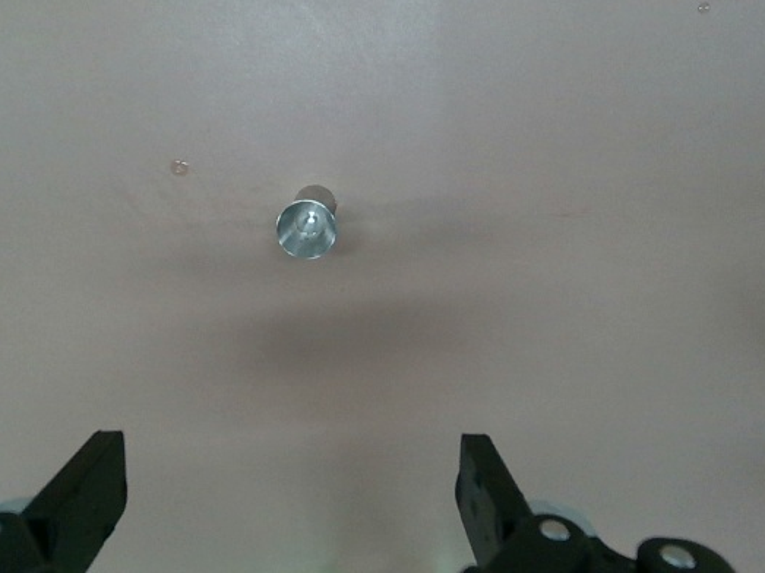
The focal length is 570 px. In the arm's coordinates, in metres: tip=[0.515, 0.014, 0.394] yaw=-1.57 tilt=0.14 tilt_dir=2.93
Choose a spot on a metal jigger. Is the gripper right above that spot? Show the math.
Metal jigger: at (309, 227)
Where the gripper would land: (329, 224)
Offset right in the image ≈ -0.015 m
Offset up in the image ≈ -0.002 m
Image right, in the arm's axes = (cos(yaw), sin(yaw)) = (cos(-1.57), sin(-1.57)) = (0.001, -1.000)
Image up, in the arm's axes = (-sin(yaw), cos(yaw)) = (1.000, 0.001)
Move = offset right * image right + offset up * image up = -0.015 * (0.001, -1.000) + (-0.002) * (1.000, 0.001) = (-0.002, 0.015) m
Target = tip + move = (0.515, 0.014) + (-0.002, 0.015) = (0.513, 0.029) m
Length of the move = sqrt((-0.002)^2 + 0.015^2) = 0.015 m
Lined up (within 0.02 m)? 0.015 < 0.02, so yes
